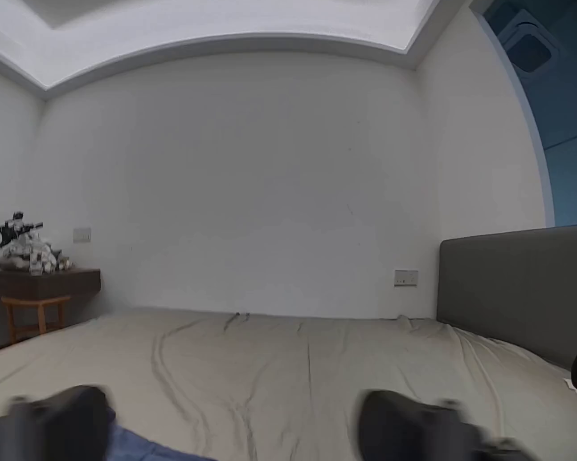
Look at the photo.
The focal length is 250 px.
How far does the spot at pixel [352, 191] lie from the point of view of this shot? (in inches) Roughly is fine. Close to 61 in.
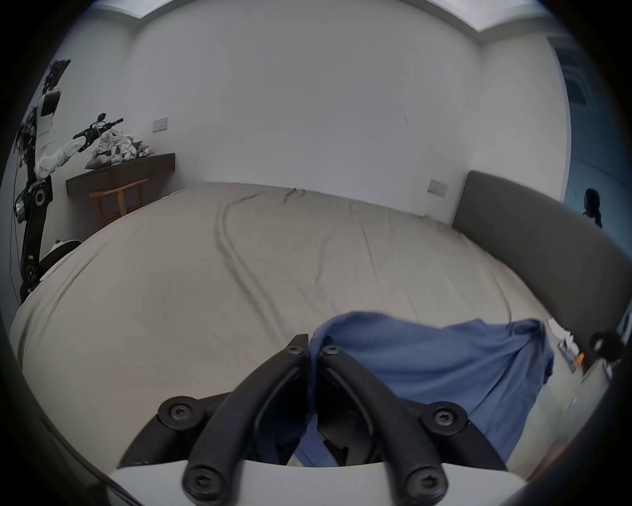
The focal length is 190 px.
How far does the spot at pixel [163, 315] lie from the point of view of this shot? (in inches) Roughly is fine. Close to 10 in.
